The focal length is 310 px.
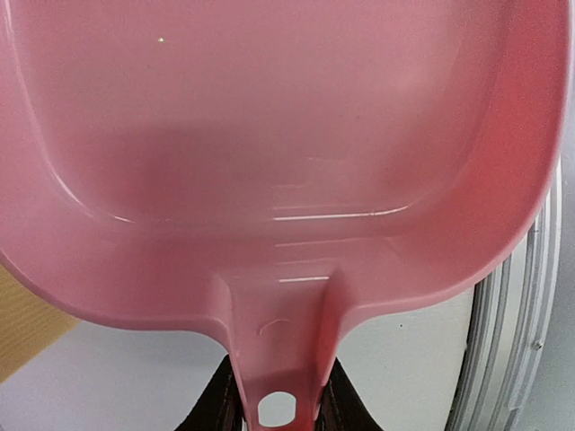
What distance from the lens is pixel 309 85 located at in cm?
6.8

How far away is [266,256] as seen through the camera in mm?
77

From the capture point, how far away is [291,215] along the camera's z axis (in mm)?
83

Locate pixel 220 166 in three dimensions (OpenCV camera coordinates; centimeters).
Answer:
(-1.5, -1.1, 7.6)

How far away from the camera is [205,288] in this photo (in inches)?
2.61

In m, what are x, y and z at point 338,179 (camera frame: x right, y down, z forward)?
(0.016, -0.008, 0.080)

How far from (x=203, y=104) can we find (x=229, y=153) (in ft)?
0.045

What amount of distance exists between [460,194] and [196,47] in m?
0.080

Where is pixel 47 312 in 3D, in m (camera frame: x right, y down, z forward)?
(-0.187, 0.082, 0.189)

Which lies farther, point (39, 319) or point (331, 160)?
point (39, 319)

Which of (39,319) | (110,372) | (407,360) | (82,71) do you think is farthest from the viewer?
(110,372)

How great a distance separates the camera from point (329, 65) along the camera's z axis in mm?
66

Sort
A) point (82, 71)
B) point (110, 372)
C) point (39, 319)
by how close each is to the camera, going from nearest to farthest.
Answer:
point (82, 71) → point (39, 319) → point (110, 372)

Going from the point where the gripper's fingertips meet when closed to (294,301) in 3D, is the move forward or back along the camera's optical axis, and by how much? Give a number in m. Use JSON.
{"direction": "back", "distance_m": 0.023}

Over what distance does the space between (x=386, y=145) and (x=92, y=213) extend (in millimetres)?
83

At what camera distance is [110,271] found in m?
0.065

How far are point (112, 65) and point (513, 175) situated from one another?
0.105m

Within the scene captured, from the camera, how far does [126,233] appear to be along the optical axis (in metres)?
0.078

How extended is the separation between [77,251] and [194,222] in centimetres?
3.3

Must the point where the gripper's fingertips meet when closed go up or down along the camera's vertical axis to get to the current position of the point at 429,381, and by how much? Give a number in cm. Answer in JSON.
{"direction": "down", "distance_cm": 11.3}

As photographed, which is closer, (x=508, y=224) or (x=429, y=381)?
(x=508, y=224)

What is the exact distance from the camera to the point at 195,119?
2.77 inches

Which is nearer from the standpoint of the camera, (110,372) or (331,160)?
(331,160)

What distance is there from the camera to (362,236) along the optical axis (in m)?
0.083

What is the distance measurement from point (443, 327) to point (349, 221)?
225mm

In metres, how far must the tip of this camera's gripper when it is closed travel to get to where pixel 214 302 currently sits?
0.047

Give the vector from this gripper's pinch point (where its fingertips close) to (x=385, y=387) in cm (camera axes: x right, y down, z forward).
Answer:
(10.1, 11.4, 15.1)
